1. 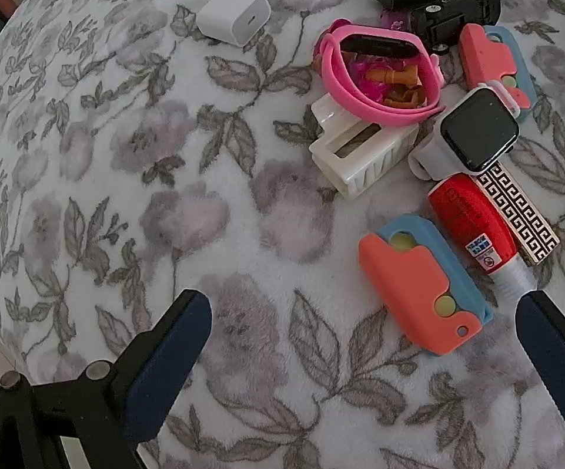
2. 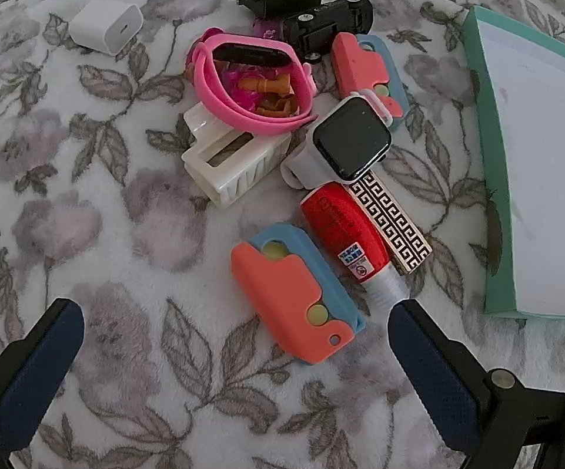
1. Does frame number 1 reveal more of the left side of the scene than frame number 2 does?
yes
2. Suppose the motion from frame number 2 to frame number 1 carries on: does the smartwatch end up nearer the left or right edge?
right
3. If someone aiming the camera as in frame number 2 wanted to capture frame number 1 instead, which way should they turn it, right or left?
left
